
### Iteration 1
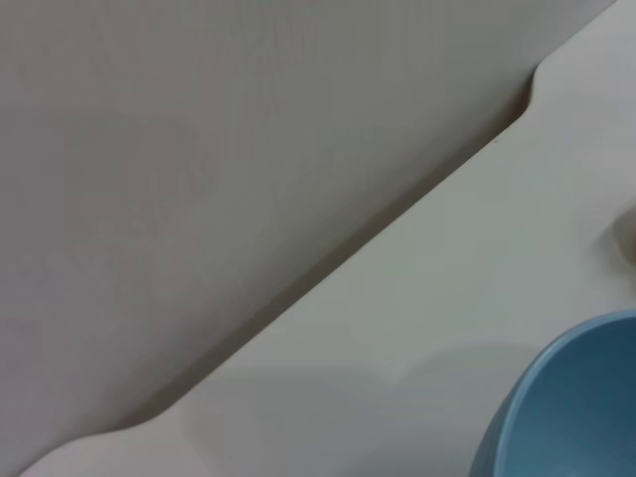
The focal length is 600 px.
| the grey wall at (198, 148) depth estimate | 261 millimetres |

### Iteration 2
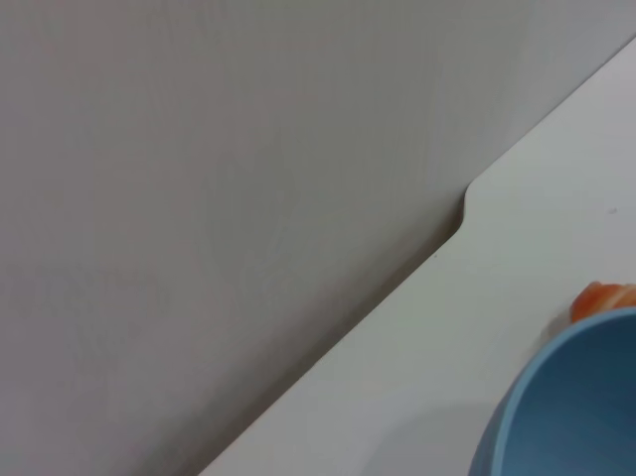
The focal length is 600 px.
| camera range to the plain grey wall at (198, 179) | 271 millimetres |
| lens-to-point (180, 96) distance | 242 millimetres |
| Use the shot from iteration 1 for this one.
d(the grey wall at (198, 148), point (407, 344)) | 158 millimetres |
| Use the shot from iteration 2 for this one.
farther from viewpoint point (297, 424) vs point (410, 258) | point (410, 258) |

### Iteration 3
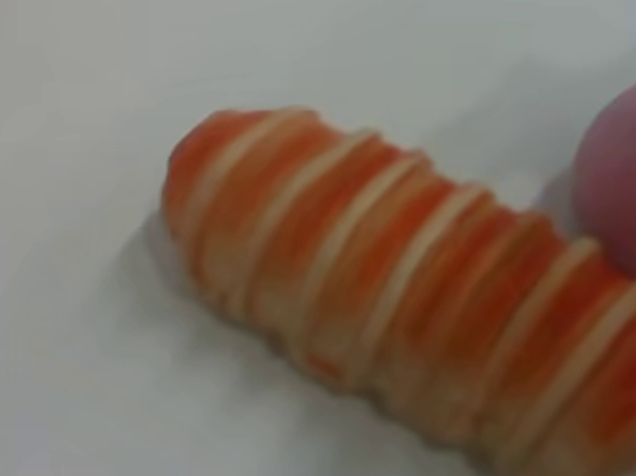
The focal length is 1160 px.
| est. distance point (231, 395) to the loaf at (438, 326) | 61 millimetres |
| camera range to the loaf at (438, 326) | 269 millimetres |
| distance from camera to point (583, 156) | 323 millimetres |
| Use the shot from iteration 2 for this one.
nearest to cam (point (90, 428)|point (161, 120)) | point (161, 120) |
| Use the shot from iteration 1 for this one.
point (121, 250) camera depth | 268 millimetres |
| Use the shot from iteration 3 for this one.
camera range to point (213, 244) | 291 millimetres |
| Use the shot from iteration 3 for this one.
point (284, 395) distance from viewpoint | 297 millimetres |
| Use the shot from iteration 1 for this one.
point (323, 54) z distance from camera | 279 millimetres |
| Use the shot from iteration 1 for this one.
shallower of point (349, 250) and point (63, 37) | point (63, 37) |
